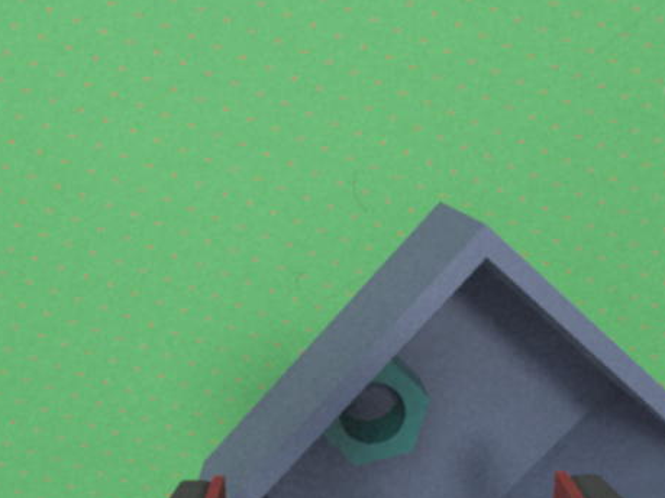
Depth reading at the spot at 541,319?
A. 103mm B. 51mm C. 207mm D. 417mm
C.
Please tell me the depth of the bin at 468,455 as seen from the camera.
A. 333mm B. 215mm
B.
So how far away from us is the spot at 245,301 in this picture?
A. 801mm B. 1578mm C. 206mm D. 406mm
C.
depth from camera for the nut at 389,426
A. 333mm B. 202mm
B.
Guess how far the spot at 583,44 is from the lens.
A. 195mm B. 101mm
A.
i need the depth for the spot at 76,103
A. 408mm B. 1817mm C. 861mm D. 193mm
D.
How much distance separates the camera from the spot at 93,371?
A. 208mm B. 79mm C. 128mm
A.
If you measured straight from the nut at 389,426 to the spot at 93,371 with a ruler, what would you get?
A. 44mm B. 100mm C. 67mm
B.
